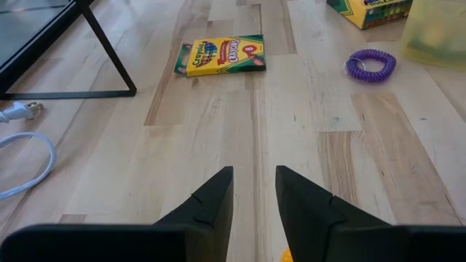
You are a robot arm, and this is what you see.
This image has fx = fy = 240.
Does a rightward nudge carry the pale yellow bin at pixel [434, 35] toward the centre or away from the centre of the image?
away from the centre
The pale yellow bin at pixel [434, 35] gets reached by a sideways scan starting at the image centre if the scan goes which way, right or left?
right
